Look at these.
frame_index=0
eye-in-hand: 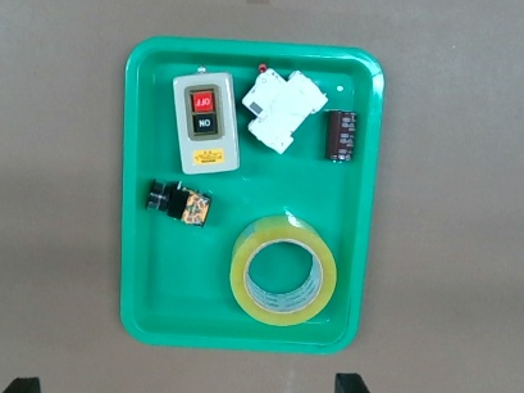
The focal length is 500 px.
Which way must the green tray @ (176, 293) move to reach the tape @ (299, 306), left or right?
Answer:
right
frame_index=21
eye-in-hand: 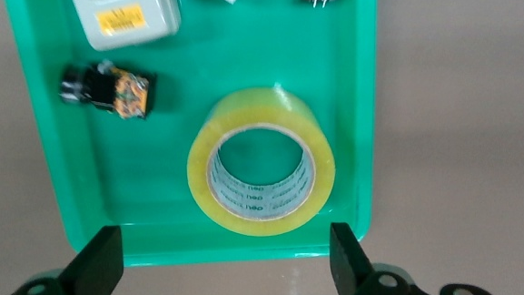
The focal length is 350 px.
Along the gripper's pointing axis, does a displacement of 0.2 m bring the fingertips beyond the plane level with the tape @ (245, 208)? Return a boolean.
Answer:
true
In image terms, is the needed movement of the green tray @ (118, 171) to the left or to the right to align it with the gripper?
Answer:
right
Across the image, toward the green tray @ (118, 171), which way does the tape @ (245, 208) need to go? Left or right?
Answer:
left
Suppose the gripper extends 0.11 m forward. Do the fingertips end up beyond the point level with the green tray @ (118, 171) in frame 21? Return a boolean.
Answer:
false
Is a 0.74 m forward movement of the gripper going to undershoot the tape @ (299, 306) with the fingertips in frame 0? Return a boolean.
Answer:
false
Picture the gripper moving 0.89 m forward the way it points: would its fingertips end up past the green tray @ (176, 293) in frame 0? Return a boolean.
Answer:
true
